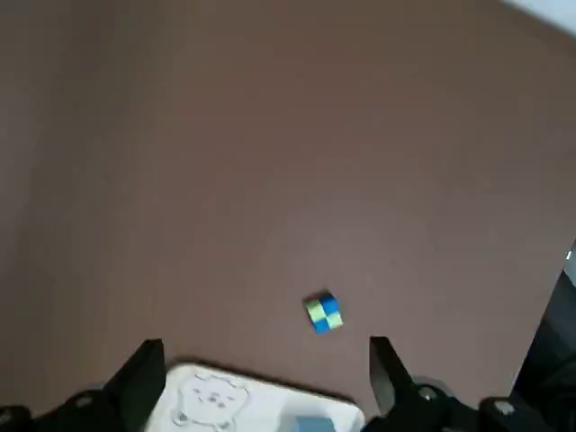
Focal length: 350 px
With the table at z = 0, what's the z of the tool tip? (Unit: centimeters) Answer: 31.5
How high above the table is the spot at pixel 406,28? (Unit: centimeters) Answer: 0.0
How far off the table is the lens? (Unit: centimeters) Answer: 45.9
